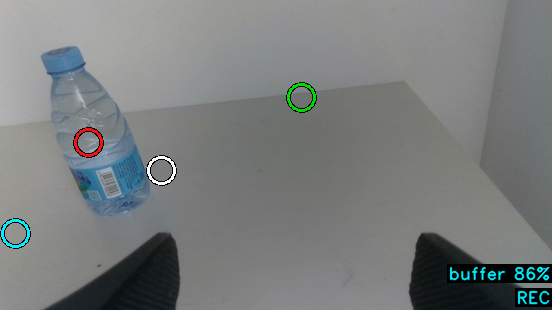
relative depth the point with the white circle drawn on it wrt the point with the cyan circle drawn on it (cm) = 7
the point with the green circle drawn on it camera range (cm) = 61
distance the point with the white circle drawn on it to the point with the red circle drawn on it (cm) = 12
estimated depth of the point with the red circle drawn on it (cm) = 36
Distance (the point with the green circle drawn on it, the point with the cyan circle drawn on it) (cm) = 41
